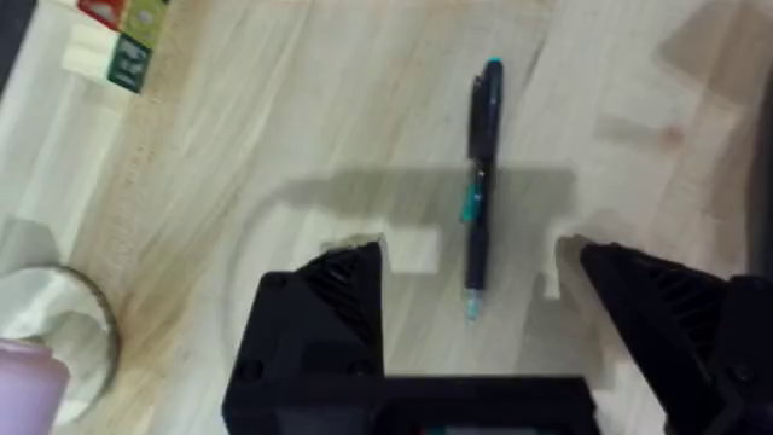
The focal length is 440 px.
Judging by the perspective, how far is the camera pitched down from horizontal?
83 deg
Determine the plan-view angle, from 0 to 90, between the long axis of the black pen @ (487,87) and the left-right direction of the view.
85 deg
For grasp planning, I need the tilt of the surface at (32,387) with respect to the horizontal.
73 deg
